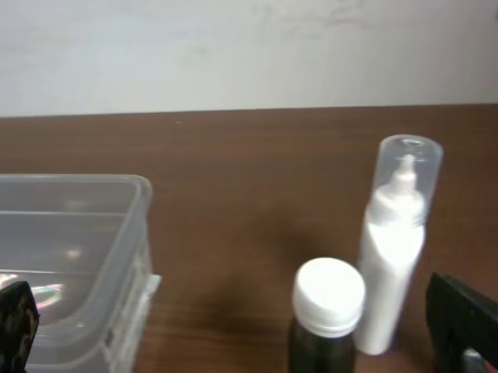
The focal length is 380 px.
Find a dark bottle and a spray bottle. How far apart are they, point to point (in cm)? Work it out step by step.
Dark bottle: pixel (330, 286), depth: about 16.1 cm
Spray bottle: pixel (409, 155), depth: about 19.4 cm
Difference in the image plane: about 7.7 cm
Depth difference = 19.4 - 16.1 = 3.3 cm
Total distance = sqrt(difference in the image plane^2 + depth difference^2) = sqrt(7.7^2 + 3.3^2) = 8.4 cm
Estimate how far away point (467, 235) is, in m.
0.33
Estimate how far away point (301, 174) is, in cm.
43.7
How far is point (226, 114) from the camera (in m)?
0.60
